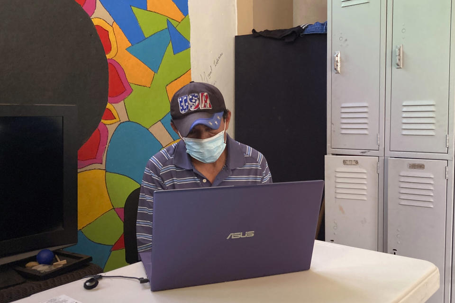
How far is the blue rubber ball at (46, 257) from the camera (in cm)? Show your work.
Endpoints: (36, 256), (54, 256)
Actual span ≈ 6.8 cm
Span in pixels = 54 − 36 = 18 px
Focal length ≈ 420 px
Distance from the camera = focal length × actual span ÷ span in pixels = 420 × 6.8 ÷ 18 = 158.7 cm
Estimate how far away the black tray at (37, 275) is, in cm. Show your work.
Endpoints: (20, 275), (89, 256)
Actual span ≈ 26.2 cm
Span in pixels = √((89 − 20)² + (275 − 256)²) = 72 px
Distance from the camera = focal length × actual span ÷ span in pixels = 420 × 26.2 ÷ 72 = 152.8 cm
